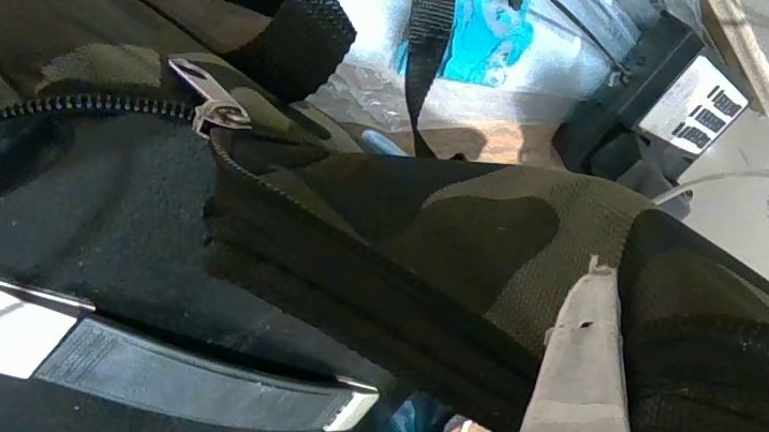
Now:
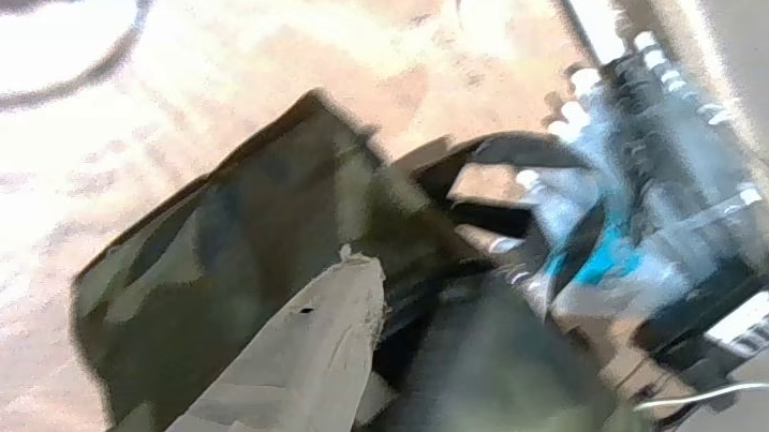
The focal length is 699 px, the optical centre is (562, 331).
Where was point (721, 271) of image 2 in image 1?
[644, 41]
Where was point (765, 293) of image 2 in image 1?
[705, 58]
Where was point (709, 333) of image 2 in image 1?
[643, 125]
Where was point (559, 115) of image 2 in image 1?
out of view
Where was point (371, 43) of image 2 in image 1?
out of view
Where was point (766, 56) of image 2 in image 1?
out of view
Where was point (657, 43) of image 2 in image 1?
out of view
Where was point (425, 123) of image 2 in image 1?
out of view
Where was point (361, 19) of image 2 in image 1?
out of view
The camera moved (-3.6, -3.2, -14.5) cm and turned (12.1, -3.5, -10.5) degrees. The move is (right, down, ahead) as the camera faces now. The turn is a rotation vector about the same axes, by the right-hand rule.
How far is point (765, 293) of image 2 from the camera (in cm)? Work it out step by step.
In image 1: (705, 58)
Lens distortion: small
Without the rotation = (705, 58) rotated by (-12.1, 3.5, 10.5) degrees = (774, 246)
Parallax in y = 246 - 293 = -47 px
Pixels from centre = 246 - 331 = -85 px
Depth = (focal length * move down - pixels from centre * move ahead) / parallax = (699 * (-3.2) - (-85) * (-14.5)) / (-47) = (-2236.8 - 1232.5) / (-47) = -3469.3 / (-47) = 73.8 cm
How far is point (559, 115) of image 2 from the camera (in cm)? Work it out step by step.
In image 1: out of view, so can't triangulate
Depth: about 48.3 cm
